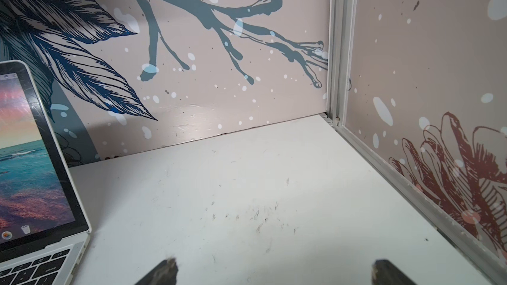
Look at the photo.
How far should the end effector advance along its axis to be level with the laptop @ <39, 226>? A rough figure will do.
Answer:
Still 5 inches.
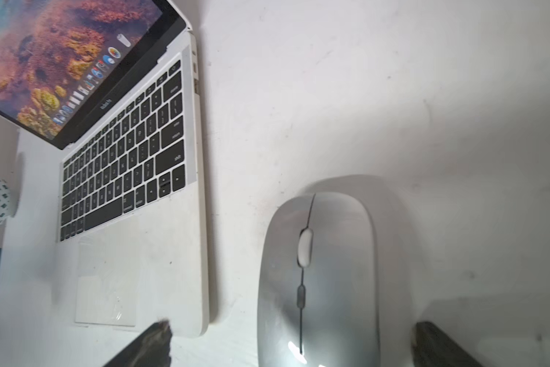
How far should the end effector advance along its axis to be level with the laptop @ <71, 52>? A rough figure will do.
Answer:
Still 8 inches.
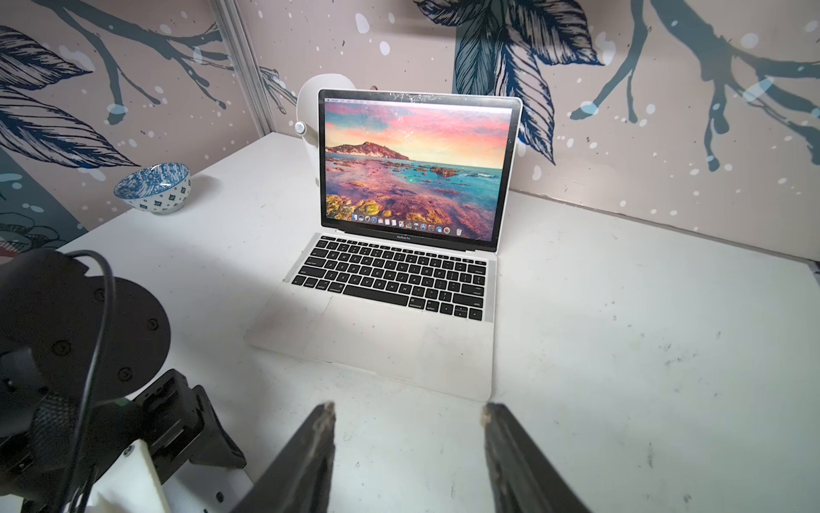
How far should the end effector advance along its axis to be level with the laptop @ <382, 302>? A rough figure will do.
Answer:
Still 11 inches.
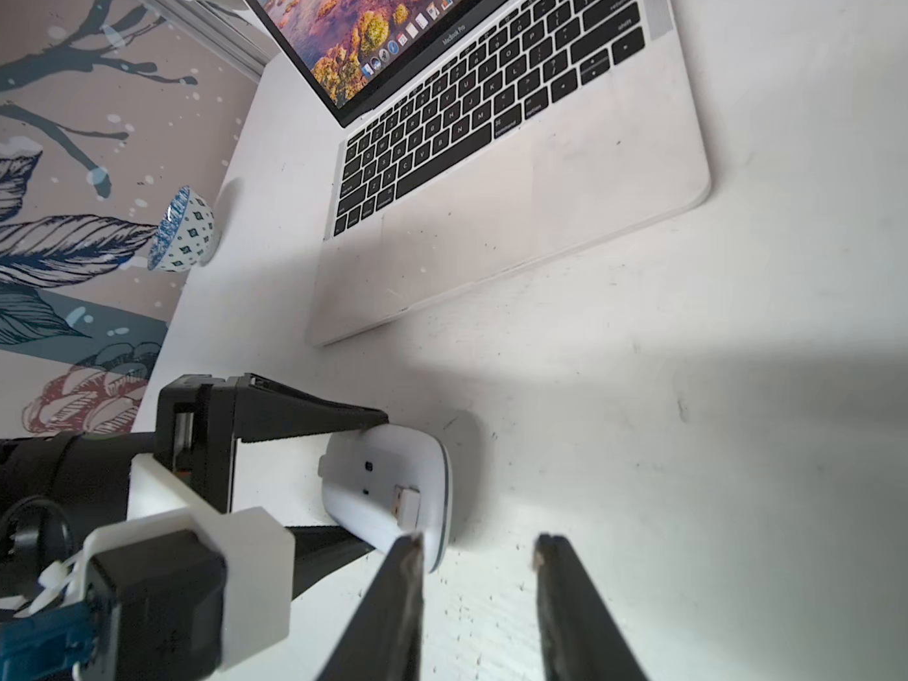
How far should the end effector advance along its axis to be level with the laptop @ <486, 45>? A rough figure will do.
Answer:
Still 12 inches.
